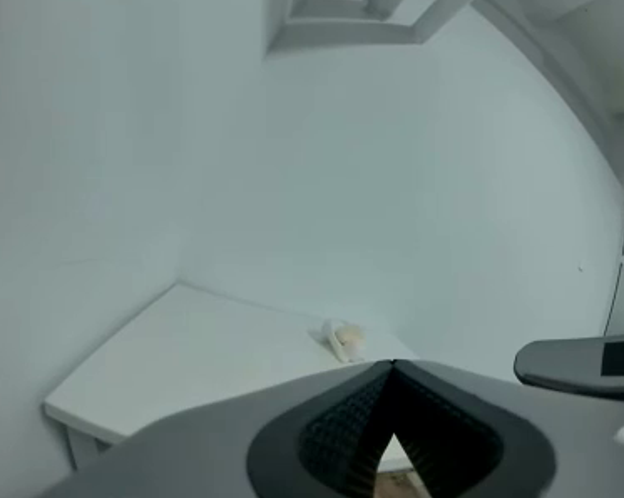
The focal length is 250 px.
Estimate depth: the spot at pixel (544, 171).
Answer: About 101.5 centimeters
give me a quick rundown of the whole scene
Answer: A wrist or gripper camera looks over a white table set in the corner of a plain white room. A small cream and white item sits near the back edge of the table. Dark gripper fingers and a grey body fill the bottom of the view.
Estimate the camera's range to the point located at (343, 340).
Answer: About 67.4 centimeters
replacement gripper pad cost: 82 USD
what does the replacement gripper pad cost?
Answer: 82 USD
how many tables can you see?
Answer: one
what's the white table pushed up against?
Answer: the white walls
